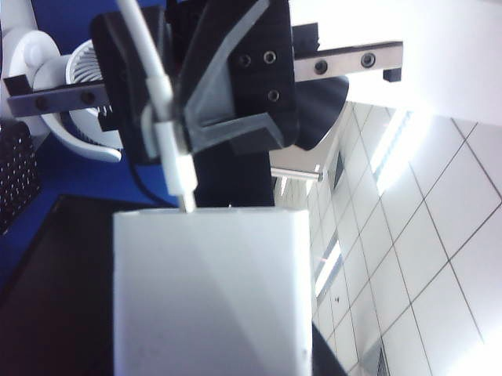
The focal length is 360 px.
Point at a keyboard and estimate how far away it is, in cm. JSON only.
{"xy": [20, 182], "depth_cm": 65.0}
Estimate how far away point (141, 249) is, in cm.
7.9
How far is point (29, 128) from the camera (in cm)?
68.9
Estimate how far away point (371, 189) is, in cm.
405.7
